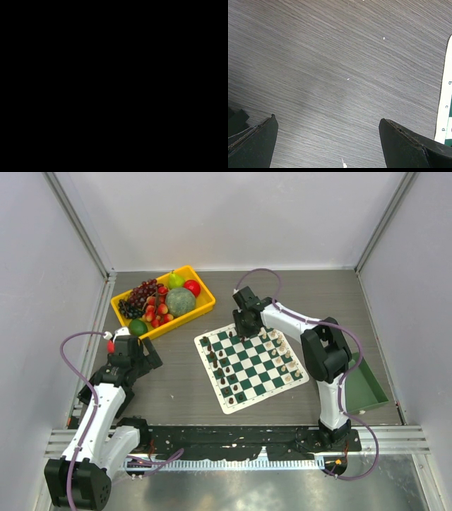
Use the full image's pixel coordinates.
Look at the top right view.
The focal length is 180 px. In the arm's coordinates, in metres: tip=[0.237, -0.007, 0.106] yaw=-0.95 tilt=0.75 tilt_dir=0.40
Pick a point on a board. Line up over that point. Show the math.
Board: pixel (449, 49)
Going straight down, the gripper lands at: (315, 104)
Offset right in the picture: about 0.196 m
Offset up in the picture: about 0.075 m
Picture right, in the arm's axes = (cos(yaw), sin(yaw)) = (cos(-0.95), sin(-0.95)) = (0.582, -0.813)
Picture up, in the arm's axes = (-sin(yaw), cos(yaw)) = (0.813, 0.582)
Move = offset right * picture right + offset up * picture up = 0.196 * (0.582, -0.813) + 0.075 * (0.813, 0.582) = (0.175, -0.116) m
Target = tip + move = (0.237, -0.007) + (0.175, -0.116) = (0.412, -0.123) m
Length of the move = sqrt(0.175^2 + (-0.116)^2) = 0.210 m
Lined up before the move (within 0.02 m)? 0.210 >= 0.02, so no
